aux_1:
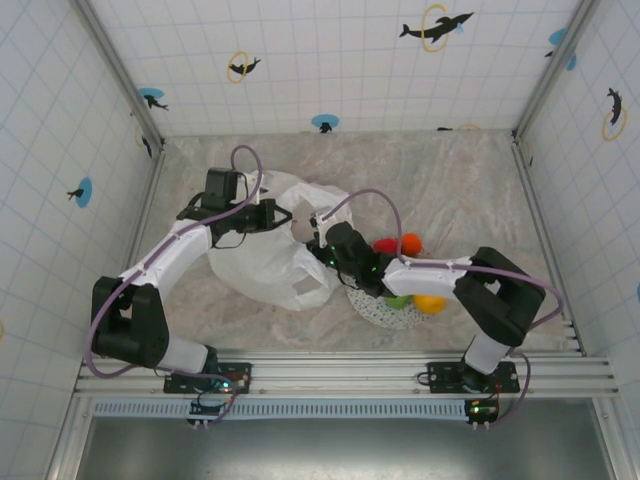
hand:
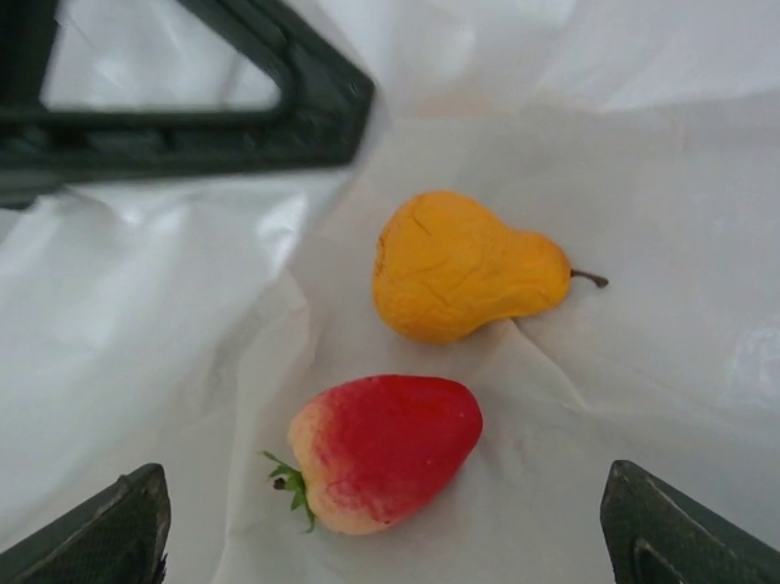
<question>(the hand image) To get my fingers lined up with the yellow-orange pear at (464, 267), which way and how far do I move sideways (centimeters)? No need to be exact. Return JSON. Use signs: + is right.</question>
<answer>{"right_cm": 3}</answer>
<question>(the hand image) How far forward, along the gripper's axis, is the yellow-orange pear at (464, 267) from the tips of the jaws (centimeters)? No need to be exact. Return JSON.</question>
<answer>{"result_cm": 13}</answer>
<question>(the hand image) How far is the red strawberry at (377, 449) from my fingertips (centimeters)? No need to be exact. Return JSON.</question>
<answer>{"result_cm": 9}</answer>
